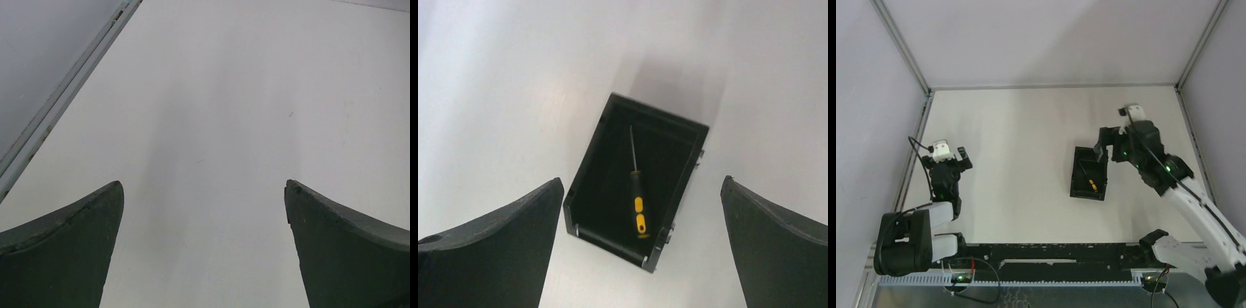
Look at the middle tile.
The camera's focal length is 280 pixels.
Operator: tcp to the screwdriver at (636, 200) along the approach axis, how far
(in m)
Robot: 0.087 metres in the pointing direction.
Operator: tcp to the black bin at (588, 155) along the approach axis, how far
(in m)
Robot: 0.106 metres in the pointing direction.
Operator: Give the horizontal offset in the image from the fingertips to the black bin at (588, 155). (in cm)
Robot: Something like 5.9 centimetres to the left.
